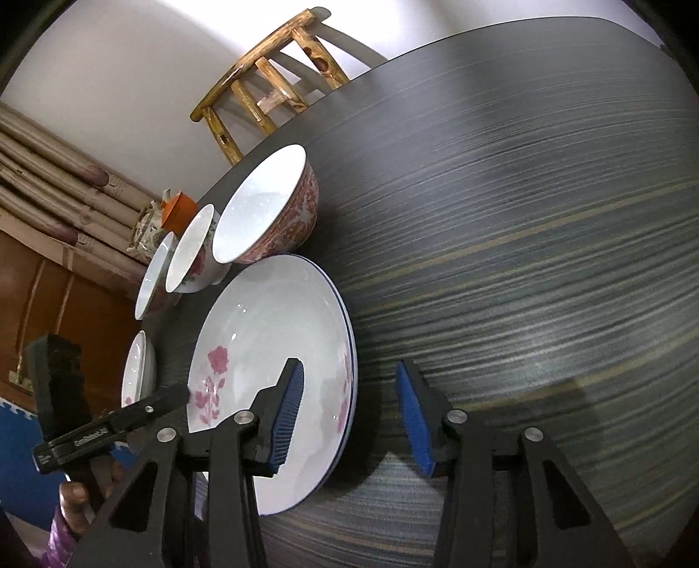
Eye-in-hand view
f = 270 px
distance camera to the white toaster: Not in this picture
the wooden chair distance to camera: 441 millimeters
